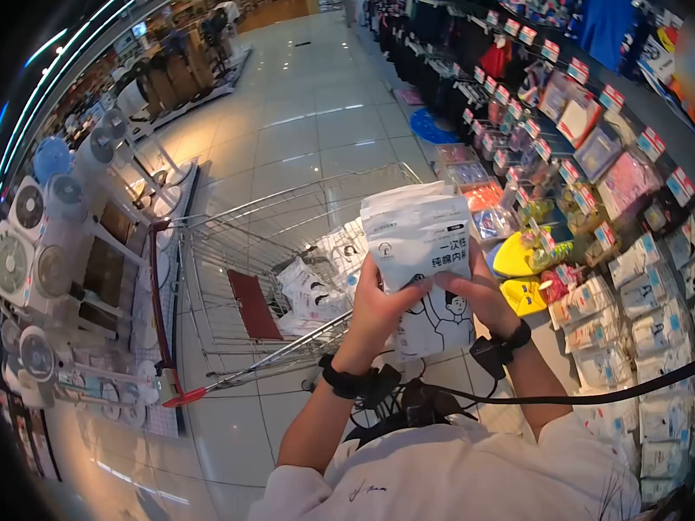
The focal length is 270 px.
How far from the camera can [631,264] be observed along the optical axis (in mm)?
464

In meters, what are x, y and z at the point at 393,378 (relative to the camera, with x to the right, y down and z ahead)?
(0.058, 0.160, 0.332)

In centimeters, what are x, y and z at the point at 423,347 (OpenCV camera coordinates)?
(9.8, 11.5, 32.8)

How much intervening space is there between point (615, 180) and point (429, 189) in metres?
0.733

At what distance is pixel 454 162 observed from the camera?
156.9 cm

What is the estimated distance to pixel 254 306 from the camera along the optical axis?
0.856 meters

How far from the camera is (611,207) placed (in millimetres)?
519

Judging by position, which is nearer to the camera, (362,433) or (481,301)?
(481,301)

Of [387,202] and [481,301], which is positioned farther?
[387,202]

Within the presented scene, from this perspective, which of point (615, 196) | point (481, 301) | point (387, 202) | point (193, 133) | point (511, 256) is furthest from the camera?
point (193, 133)

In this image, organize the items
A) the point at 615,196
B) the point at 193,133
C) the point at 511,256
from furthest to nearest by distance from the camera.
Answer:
the point at 193,133
the point at 511,256
the point at 615,196

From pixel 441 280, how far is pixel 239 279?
76.9 cm

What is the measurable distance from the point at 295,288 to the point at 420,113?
183.6 cm

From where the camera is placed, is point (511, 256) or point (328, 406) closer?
point (328, 406)

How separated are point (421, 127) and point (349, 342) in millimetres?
2037

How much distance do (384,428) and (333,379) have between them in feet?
0.698

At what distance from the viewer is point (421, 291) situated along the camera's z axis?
1.004 ft

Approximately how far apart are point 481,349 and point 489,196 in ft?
4.759

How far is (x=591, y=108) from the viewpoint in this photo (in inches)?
20.64

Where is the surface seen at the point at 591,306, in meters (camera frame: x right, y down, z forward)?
(0.882, 0.168, 0.660)

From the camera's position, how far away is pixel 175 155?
93.24 inches

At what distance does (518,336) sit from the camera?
288 millimetres

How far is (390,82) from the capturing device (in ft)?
7.135
